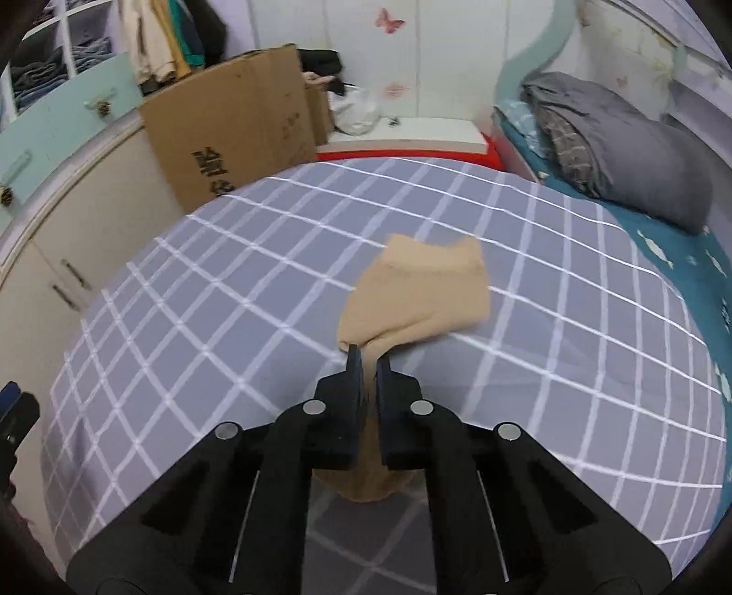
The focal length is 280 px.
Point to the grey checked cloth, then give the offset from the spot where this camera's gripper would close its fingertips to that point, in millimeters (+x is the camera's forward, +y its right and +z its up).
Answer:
(229, 321), offset (23, -83, 13)

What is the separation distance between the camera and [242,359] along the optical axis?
0.447 ft

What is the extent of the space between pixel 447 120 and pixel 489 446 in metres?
1.401

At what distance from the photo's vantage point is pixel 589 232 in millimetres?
175

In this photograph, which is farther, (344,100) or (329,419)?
(344,100)

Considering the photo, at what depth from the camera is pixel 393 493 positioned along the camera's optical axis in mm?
91

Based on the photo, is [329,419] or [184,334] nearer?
[329,419]

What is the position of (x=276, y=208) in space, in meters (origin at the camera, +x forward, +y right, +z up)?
(0.220, -0.075, 0.061)

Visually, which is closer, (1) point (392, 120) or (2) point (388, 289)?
(2) point (388, 289)

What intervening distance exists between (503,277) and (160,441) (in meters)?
0.221

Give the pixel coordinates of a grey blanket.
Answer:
[617, 137]

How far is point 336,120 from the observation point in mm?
1035

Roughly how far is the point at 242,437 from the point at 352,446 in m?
0.031

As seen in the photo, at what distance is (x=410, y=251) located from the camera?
16.9cm

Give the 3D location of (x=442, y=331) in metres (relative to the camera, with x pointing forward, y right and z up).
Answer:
(0.136, 0.037, -0.024)

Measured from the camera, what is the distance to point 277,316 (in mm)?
153

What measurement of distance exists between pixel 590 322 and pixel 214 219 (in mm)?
297

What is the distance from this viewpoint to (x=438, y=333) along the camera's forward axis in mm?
135

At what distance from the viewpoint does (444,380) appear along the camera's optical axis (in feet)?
0.401
